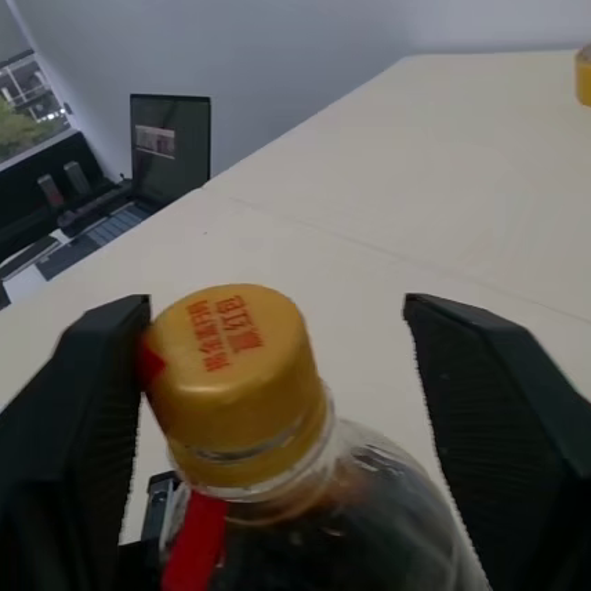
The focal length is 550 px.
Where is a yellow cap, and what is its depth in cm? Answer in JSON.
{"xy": [236, 391], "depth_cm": 7.4}
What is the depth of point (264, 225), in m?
0.55
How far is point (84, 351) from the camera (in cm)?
7.5
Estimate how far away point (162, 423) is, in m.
0.08
